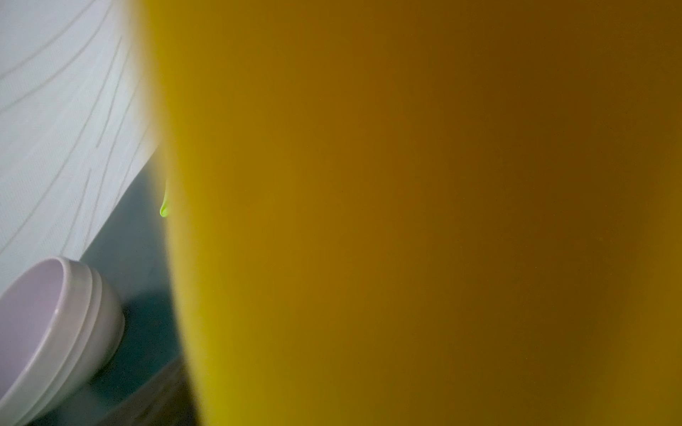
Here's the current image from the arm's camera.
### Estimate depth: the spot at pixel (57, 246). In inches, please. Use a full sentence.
Seen from the camera, the spot at pixel (57, 246) lies at a depth of 11.9 in.

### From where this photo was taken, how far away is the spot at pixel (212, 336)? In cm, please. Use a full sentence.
The distance from the camera to the spot at pixel (212, 336) is 9.5 cm.

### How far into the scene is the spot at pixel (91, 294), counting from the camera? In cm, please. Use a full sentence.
The depth of the spot at pixel (91, 294) is 18.3 cm.

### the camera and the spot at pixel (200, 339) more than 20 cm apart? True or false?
False.

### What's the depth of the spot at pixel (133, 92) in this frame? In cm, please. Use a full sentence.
In this image, the depth of the spot at pixel (133, 92) is roughly 36.8 cm.

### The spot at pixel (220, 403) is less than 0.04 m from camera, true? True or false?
False.

